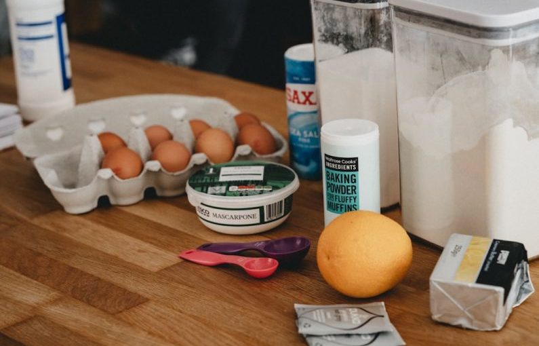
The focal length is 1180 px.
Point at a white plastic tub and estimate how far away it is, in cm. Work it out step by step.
Pixel: (243, 196)
Opposite edges: (188, 199), (298, 186)
Span in the image = √((298 - 188)² + (199 - 186)²) = 111 px
Physical span ≈ 11.0 cm
Distance = focal length · physical span / span in the image = 1180 · 11.0 / 111 = 116.9 cm
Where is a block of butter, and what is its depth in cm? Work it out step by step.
Pixel: (478, 282)
Opposite edges: (431, 309), (526, 255)
Span in the image = √((526 - 431)² + (309 - 255)²) = 109 px
Physical span ≈ 9.1 cm
Distance = focal length · physical span / span in the image = 1180 · 9.1 / 109 = 98.5 cm
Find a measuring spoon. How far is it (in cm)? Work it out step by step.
Pixel: (267, 247)
Opposite edges: (198, 247), (309, 247)
Span in the image = 309 - 198 = 111 px
Physical span ≈ 10.5 cm
Distance = focal length · physical span / span in the image = 1180 · 10.5 / 111 = 111.6 cm
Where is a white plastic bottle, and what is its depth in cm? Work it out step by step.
Pixel: (350, 167)
Opposite edges: (348, 210), (351, 119)
Span in the image = √((351 - 348)² + (210 - 119)²) = 91 px
Physical span ≈ 8.5 cm
Distance = focal length · physical span / span in the image = 1180 · 8.5 / 91 = 110.2 cm
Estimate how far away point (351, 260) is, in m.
1.023
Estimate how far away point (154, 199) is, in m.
1.290
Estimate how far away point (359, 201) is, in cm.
112.1
